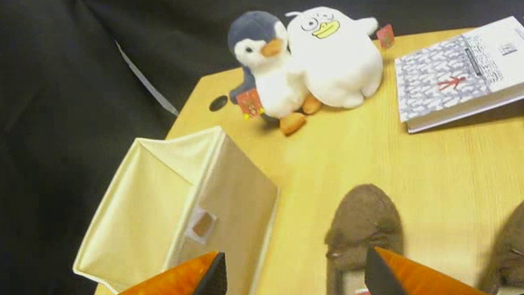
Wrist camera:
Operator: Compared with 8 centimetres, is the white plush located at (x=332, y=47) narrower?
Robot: Nope.
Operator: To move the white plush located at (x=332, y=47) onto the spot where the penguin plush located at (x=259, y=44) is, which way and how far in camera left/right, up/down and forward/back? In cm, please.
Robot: 11.3 centimetres to the left, 0.1 centimetres up, 1.1 centimetres back.
